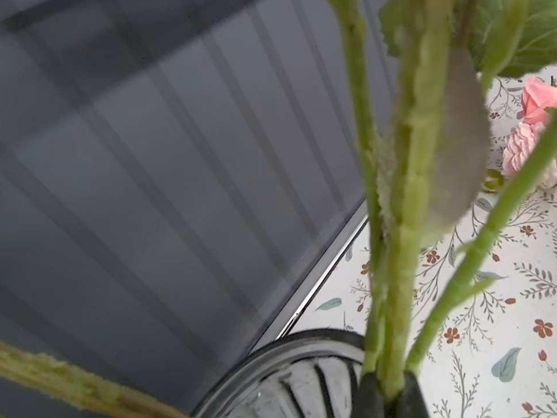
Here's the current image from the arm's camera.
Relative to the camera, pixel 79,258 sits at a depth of 35.0 cm.
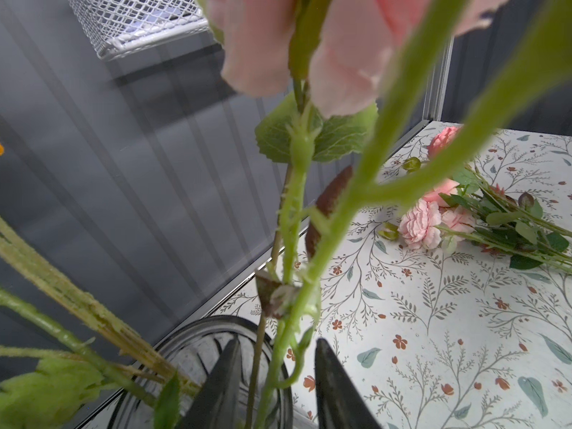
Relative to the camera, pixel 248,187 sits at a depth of 42.5 cm.
